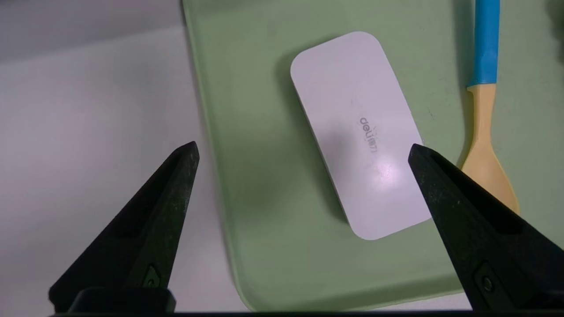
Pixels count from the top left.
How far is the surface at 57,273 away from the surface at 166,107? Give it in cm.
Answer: 15.0 cm.
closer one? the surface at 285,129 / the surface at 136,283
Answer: The surface at 136,283.
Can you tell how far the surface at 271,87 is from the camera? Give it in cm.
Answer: 20.6 cm.
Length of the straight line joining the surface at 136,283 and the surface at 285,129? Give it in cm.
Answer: 15.2 cm.
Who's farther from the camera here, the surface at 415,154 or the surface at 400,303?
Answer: The surface at 400,303.
